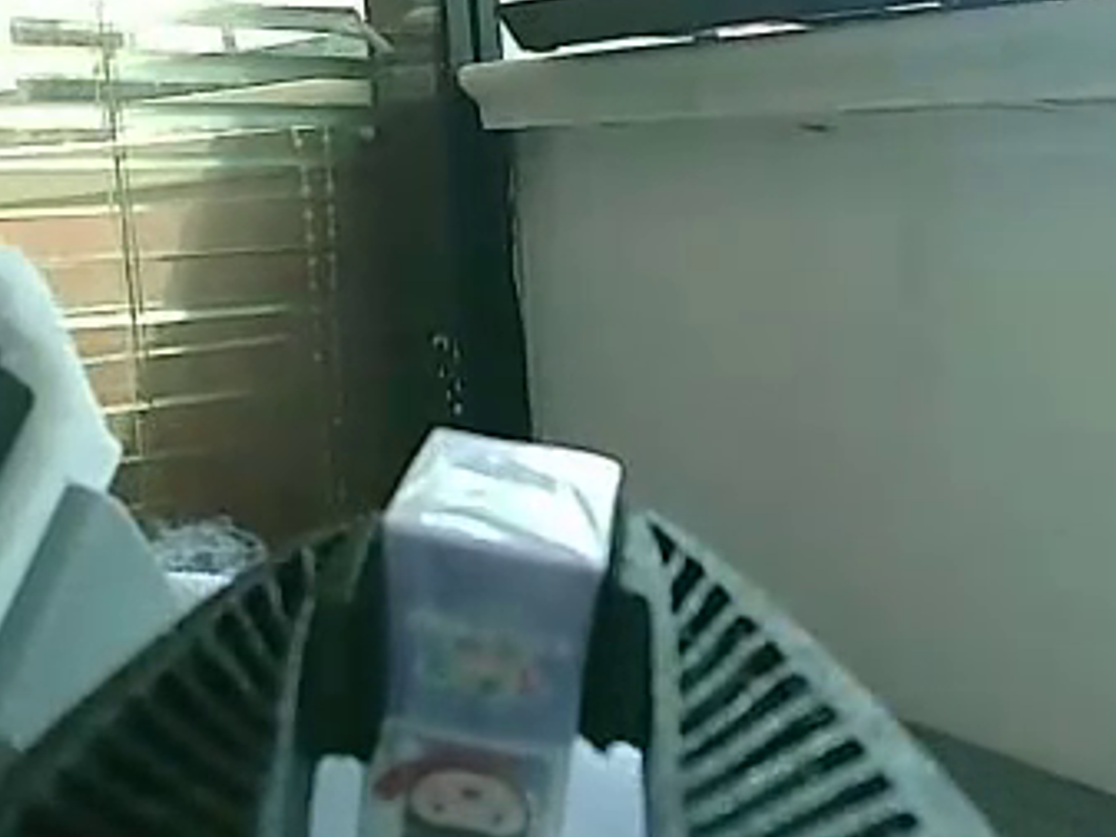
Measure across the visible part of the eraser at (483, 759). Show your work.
Physical size ≈ 1.6 cm
Endpoints: (376, 744), (567, 771)
Size in the image = √((567 − 376)² + (771 − 744)²) = 193 px
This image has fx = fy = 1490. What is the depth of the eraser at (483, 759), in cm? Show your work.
Depth = focal length × physical size ÷ size in the image = 1490 × 1.6 ÷ 193 = 12.4 cm
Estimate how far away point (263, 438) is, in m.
0.718
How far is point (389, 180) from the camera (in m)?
0.745
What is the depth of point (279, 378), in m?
0.721
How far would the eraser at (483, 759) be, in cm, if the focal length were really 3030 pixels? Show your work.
Depth = focal length × physical size ÷ size in the image = 3030 × 1.6 ÷ 193 = 25.1 cm
